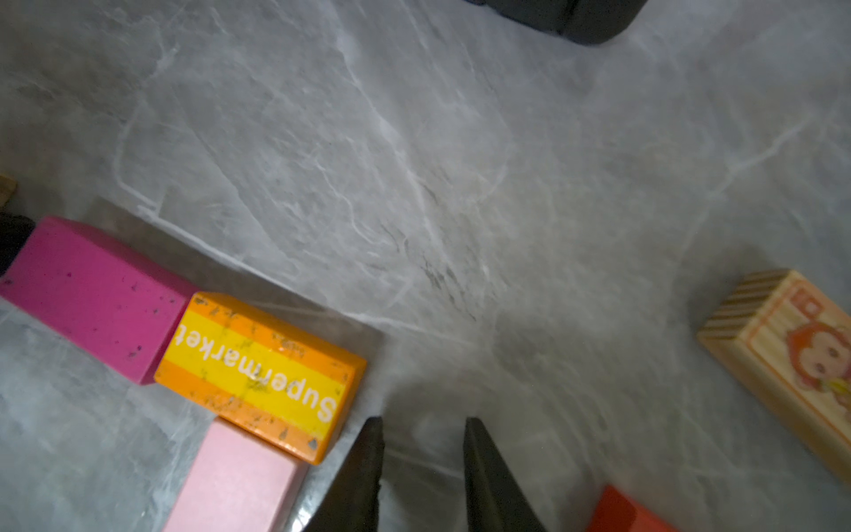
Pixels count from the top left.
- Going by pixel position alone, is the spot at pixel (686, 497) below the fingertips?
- Yes.
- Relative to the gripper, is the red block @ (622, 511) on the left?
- No.
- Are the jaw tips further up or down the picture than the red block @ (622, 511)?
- Up.
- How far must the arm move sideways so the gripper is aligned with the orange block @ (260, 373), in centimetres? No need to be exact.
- Left by 5 cm.
